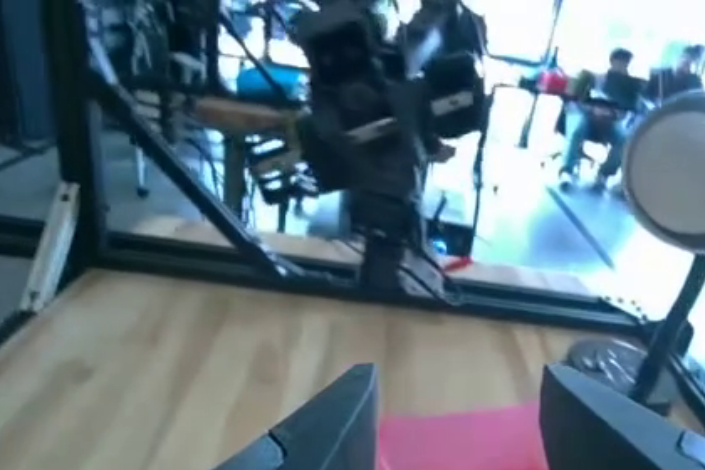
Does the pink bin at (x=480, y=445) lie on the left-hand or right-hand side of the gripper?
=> right
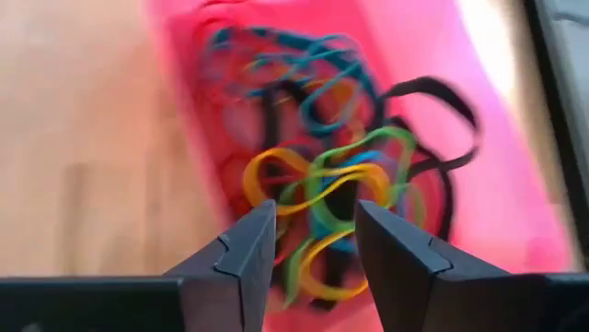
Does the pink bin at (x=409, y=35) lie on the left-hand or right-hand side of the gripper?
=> right
